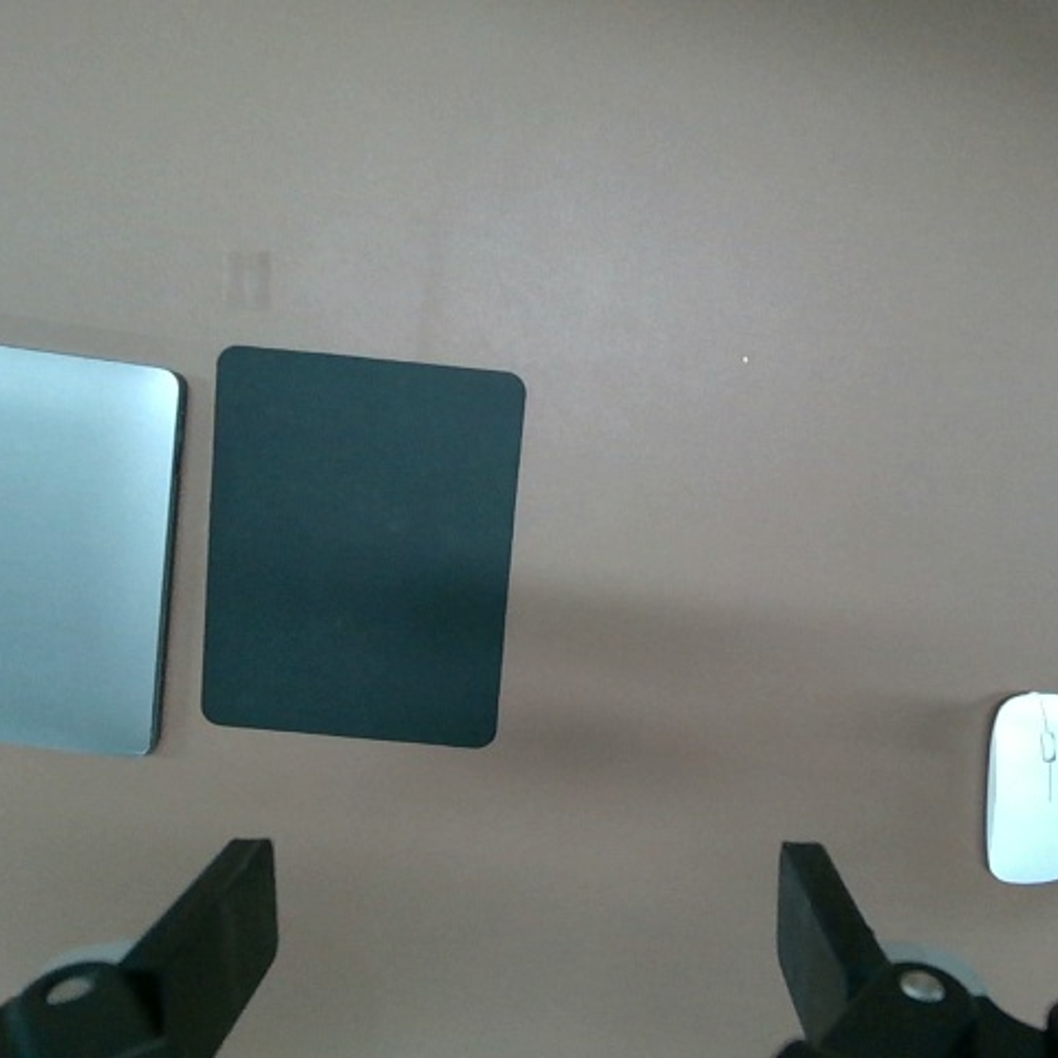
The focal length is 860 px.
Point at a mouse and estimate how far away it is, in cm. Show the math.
Pixel: (1043, 772)
Edge pixels: (1041, 693), (1041, 882)
Apparent size = 882 - 693 = 189 px
Real size ≈ 11.0 cm
Depth = focal length * real size / apparent size = 860 * 11.0 / 189 = 50.1 cm
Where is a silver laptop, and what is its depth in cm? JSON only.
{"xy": [25, 468], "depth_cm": 43.9}
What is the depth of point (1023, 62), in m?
0.442
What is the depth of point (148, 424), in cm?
43.9
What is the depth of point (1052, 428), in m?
0.465
